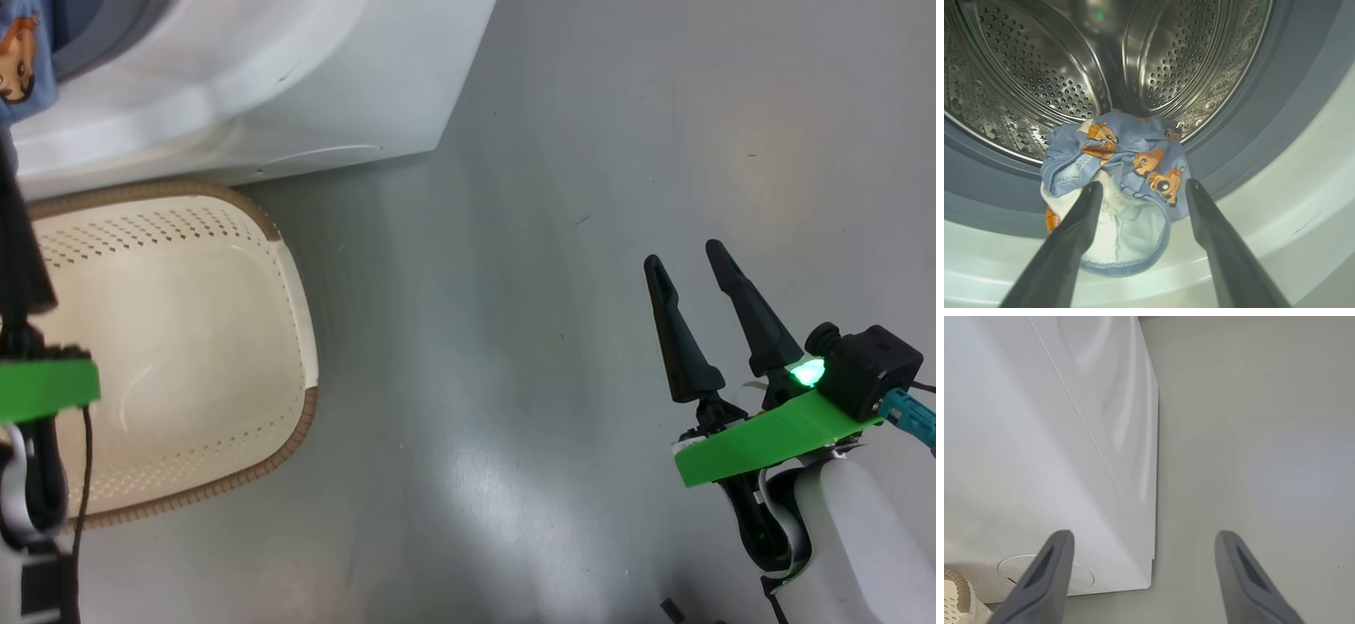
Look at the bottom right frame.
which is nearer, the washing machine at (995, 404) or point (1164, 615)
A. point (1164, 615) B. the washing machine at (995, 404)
B
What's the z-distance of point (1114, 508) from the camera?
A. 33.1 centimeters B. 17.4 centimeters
A
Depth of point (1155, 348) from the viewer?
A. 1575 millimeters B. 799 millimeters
B
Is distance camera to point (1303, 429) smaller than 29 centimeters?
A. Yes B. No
B
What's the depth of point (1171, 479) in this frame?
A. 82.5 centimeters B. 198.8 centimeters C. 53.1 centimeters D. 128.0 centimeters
C
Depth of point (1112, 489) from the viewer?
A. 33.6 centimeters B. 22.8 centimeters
A
